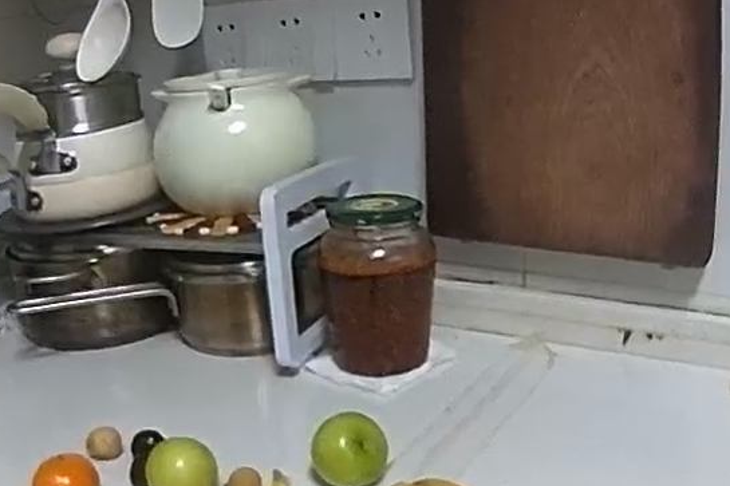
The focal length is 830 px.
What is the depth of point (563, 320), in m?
0.75
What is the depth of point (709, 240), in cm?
63.4
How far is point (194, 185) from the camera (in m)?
0.74
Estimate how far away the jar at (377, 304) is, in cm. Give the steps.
Physical span ≈ 15.8 cm
Endpoints: (377, 193), (377, 378)
Apparent span = 378 − 193 = 185 px
Distance from the camera = focal length × physical span / apparent span = 830 × 15.8 / 185 = 70.9 cm
